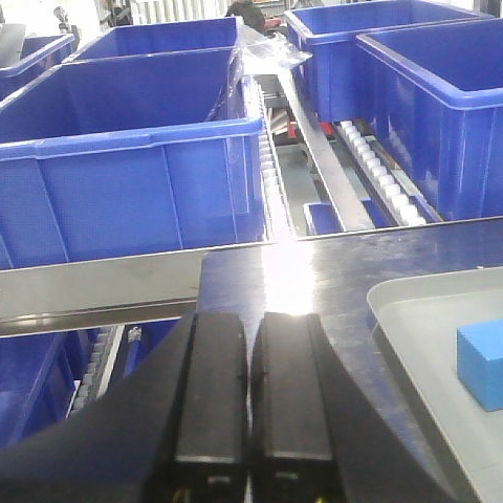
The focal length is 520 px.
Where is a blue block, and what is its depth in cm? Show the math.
Position in the image: (502, 358)
Opposite edges: (502, 319), (502, 408)
Apparent size = 408 - 319 = 89 px
Physical size: about 5.3 cm
Depth = focal length * physical size / apparent size = 520 * 5.3 / 89 = 31.0 cm
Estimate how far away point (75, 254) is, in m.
0.617
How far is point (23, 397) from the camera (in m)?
1.161
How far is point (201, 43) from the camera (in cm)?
118.5
